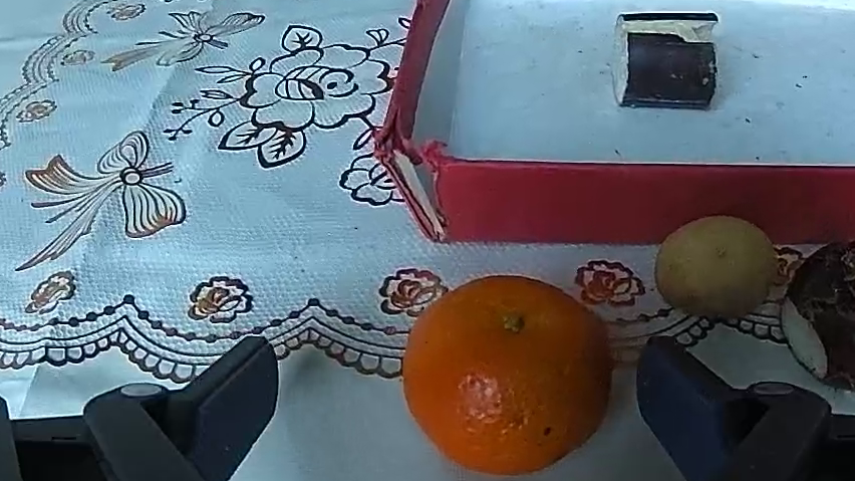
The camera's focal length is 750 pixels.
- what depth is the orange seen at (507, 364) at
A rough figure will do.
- 5 in
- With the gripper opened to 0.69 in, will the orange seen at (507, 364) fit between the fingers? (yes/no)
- no
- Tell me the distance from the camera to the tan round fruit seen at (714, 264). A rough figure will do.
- 7 in
